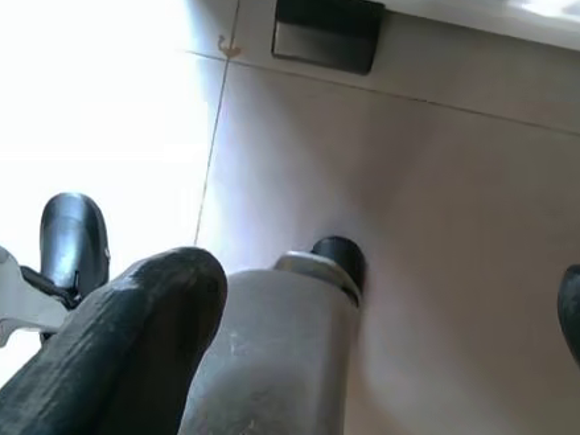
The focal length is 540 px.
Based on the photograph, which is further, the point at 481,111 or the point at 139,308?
the point at 481,111

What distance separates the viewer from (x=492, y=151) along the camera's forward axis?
1.956ft

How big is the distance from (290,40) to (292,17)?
0.075 ft

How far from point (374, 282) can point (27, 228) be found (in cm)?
39.4

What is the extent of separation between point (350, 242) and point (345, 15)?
24.5 cm

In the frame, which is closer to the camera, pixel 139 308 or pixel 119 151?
pixel 139 308

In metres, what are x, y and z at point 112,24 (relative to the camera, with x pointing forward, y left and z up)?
(0.595, 0.188, 0.206)

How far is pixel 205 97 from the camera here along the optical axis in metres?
0.596

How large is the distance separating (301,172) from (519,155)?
0.827 ft

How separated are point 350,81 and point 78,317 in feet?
1.825

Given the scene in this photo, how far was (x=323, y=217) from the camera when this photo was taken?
604mm

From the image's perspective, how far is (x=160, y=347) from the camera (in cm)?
7.5

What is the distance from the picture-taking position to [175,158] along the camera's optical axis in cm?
59.9

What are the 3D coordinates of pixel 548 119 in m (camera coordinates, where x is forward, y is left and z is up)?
(0.588, -0.296, 0.112)

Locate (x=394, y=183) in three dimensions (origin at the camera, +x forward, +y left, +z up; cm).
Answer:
(60.1, -12.0, 3.9)

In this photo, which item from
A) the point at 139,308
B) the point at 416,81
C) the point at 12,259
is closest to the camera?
the point at 139,308

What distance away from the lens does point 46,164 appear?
1.994ft

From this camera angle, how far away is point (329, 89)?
0.597 meters

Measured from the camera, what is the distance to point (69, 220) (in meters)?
0.557

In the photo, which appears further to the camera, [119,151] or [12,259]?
[119,151]

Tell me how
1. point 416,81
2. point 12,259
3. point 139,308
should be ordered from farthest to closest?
point 416,81
point 12,259
point 139,308

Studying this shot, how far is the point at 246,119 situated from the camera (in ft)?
1.968

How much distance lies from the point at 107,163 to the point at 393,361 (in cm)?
39.2
